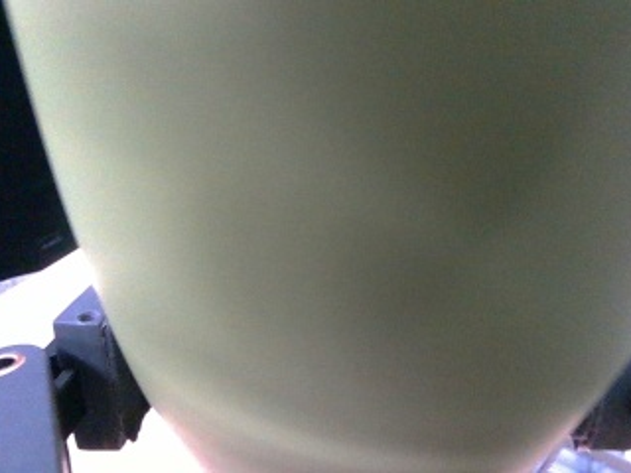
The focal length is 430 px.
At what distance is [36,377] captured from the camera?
62 millimetres

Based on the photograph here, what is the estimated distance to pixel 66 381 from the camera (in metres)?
0.07

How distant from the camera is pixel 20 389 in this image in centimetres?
6.0

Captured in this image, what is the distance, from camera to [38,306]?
0.39 meters

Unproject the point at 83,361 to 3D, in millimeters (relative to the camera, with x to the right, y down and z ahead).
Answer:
(-39, 21, 71)

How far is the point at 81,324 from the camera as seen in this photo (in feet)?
0.23

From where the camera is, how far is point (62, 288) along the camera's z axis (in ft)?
1.35

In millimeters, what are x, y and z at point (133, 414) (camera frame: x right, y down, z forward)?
(-34, 33, 78)

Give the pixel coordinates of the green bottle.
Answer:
(357, 227)

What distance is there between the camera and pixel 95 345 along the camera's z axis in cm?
7.0

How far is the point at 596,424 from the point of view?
0.253 feet
